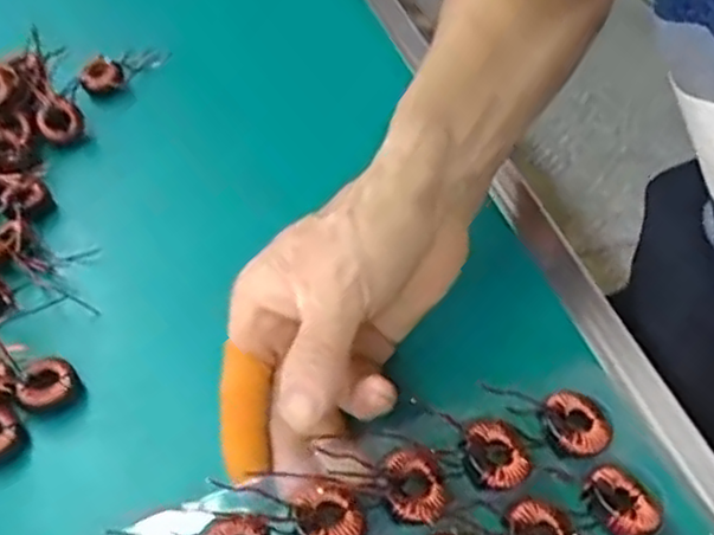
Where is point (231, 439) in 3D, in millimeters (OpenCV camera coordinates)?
(-50, 69, 327)

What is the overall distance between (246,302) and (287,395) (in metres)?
0.043

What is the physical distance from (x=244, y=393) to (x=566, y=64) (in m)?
0.238

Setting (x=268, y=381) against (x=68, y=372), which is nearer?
(x=268, y=381)

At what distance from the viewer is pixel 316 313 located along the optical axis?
0.311m

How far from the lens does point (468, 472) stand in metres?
0.304

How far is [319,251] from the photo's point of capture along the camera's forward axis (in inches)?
12.48

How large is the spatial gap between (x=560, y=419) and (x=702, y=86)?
0.422ft

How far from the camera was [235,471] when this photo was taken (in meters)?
0.325

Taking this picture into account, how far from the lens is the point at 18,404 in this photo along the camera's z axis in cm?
36.0

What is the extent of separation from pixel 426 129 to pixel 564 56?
4.43 inches

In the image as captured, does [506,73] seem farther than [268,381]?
Yes

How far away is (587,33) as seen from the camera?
0.438m

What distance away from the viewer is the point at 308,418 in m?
0.308

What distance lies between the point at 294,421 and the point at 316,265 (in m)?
0.060

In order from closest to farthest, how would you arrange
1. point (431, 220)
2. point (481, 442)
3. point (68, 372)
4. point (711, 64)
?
point (711, 64)
point (481, 442)
point (431, 220)
point (68, 372)

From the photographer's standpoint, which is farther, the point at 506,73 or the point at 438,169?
the point at 506,73

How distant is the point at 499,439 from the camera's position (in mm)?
309

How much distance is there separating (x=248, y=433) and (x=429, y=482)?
76 millimetres

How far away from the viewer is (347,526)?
28.8 centimetres

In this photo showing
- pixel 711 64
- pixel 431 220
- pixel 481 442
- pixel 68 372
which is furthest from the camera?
pixel 68 372

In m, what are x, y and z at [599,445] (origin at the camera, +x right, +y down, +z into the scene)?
(0.091, 0.067, 0.307)

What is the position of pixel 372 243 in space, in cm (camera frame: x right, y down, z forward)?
(0.6, -0.9, 31.6)
